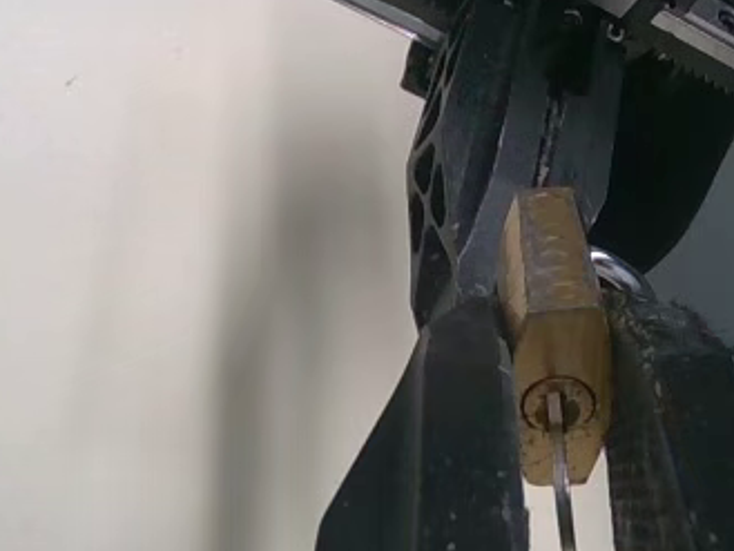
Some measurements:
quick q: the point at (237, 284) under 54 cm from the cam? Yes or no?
Yes.
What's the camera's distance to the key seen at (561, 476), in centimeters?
Around 9.0 cm.
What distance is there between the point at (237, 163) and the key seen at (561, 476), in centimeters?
Around 26.0 cm.
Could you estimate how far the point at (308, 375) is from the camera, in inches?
Around 10.5 in.
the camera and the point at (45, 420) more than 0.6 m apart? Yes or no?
No.
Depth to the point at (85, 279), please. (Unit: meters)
Around 0.278 m.
